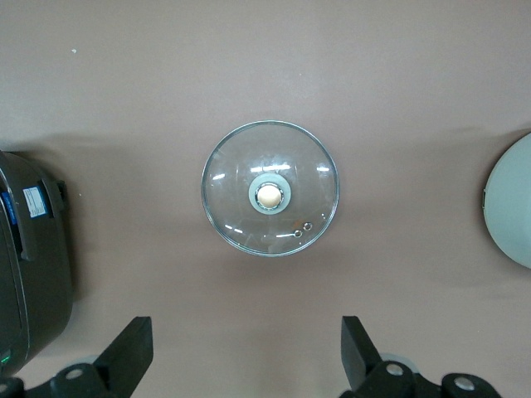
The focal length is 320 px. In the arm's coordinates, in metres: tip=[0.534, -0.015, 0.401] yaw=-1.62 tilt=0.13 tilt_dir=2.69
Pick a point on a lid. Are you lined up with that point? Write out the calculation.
Lid: pixel (270, 186)
Where the gripper would land: (272, 195)
Error right in the image ~ -0.004 m
Error up in the image ~ 0.014 m
Image right, in the arm's axes = (cos(yaw), sin(yaw)) = (cos(-1.62), sin(-1.62)) = (-0.049, -0.999)
Image up, in the arm's axes = (-sin(yaw), cos(yaw)) = (0.999, -0.049)
Move = error right * image right + error up * image up = -0.004 * (-0.049, -0.999) + 0.014 * (0.999, -0.049) = (0.014, 0.003) m
Goal = tip + move = (0.534, -0.015) + (0.014, 0.003) = (0.548, -0.012) m
Length of the move = sqrt(0.014**2 + 0.003**2) = 0.014 m
Lined up (within 0.02 m)? 0.014 < 0.02, so yes
